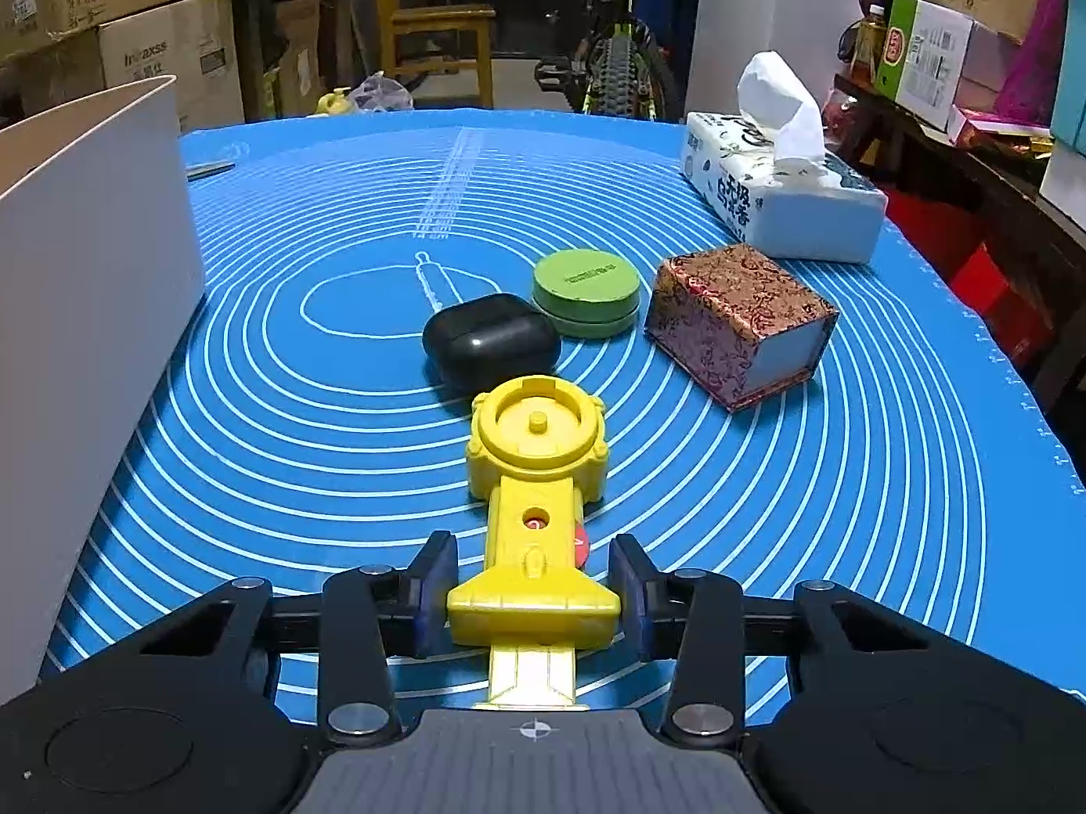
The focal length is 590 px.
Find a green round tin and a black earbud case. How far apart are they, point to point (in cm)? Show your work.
Green round tin: at (586, 294), depth ≈ 24.4 cm
Black earbud case: at (490, 341), depth ≈ 21.2 cm
Gap in the image plane ≈ 4.5 cm
Depth gap = 24.4 - 21.2 = 3.2 cm
Distance = sqrt(gap in the image plane^2 + depth gap^2) = sqrt(4.5^2 + 3.2^2) = 5.5 cm
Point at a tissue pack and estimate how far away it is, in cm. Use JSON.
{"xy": [782, 195], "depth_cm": 28.9}
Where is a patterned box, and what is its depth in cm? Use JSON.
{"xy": [739, 324], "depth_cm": 20.3}
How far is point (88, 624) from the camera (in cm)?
14.1
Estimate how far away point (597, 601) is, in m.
0.112
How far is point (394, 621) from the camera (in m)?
0.092
